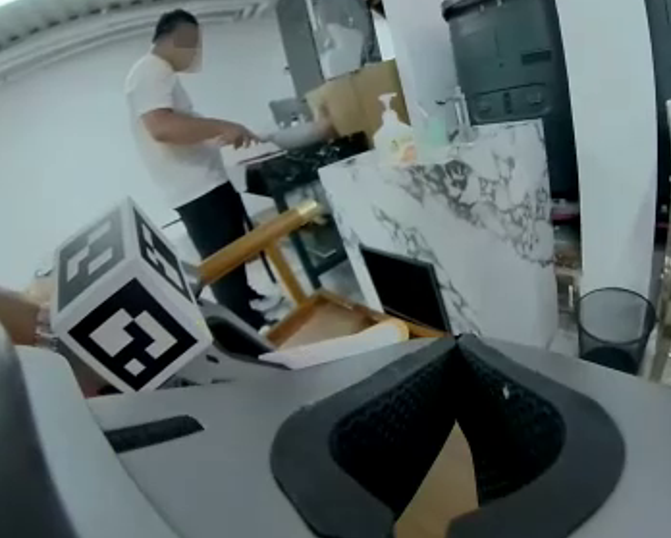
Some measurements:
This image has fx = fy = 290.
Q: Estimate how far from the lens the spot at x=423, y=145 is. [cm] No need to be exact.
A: 78 cm
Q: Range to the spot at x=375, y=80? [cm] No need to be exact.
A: 116 cm
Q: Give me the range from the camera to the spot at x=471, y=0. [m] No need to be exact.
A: 0.71 m
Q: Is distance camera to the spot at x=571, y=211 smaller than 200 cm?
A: Yes
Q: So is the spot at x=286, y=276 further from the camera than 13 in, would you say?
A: Yes
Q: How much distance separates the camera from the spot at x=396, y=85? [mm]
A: 1196 mm
